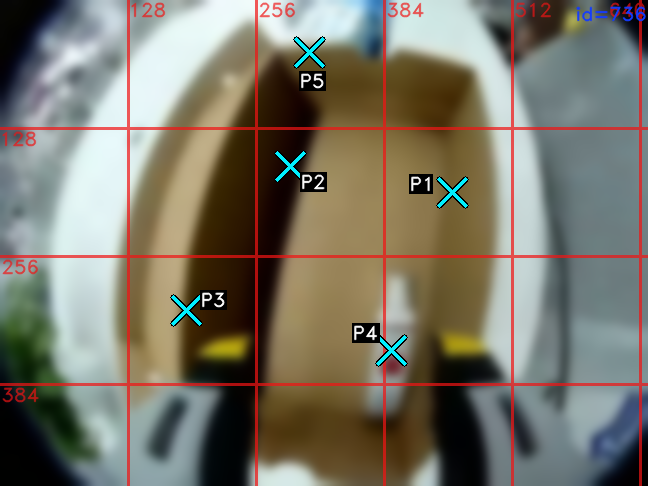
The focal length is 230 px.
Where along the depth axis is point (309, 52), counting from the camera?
The distance between the lens and point (309, 52) is 124 mm.

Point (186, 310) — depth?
Point (186, 310) lies at roughly 106 mm from the camera.

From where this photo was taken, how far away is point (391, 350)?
The distance from the camera to point (391, 350) is 142 mm.

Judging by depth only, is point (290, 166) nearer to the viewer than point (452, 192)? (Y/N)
N

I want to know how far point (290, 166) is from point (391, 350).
The 3D distance between point (290, 166) and point (391, 350) comes to 169 mm.

